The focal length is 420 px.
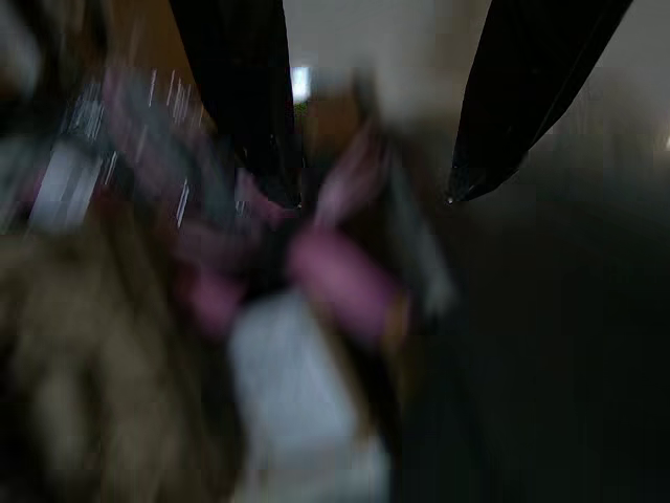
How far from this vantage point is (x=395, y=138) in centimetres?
79.5

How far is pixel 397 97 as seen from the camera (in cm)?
78.7

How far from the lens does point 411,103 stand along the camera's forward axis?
0.789 metres

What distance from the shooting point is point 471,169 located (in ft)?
0.309

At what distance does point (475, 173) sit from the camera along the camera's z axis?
0.094 m

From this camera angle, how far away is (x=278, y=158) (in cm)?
8.2

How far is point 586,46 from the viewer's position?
0.206ft

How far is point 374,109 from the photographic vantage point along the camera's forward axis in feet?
2.565

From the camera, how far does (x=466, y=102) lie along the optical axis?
3.53 inches
